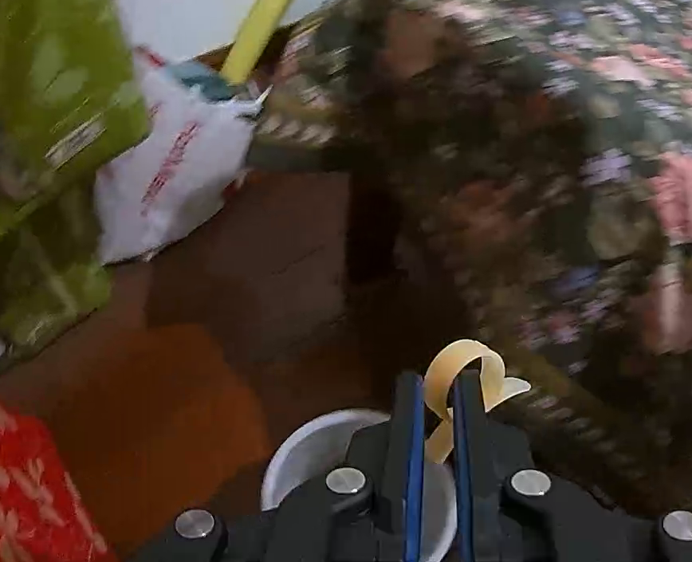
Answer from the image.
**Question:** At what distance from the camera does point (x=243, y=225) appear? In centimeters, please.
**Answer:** approximately 81.9 centimeters

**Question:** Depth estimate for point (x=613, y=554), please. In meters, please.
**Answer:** approximately 0.056 meters

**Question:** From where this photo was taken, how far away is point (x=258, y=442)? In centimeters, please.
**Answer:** approximately 64.5 centimeters

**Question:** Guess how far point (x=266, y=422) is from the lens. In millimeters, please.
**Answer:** approximately 659 millimeters

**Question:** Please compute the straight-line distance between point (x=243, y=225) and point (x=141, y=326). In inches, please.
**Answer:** approximately 9.5 inches

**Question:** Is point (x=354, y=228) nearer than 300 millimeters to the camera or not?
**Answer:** no

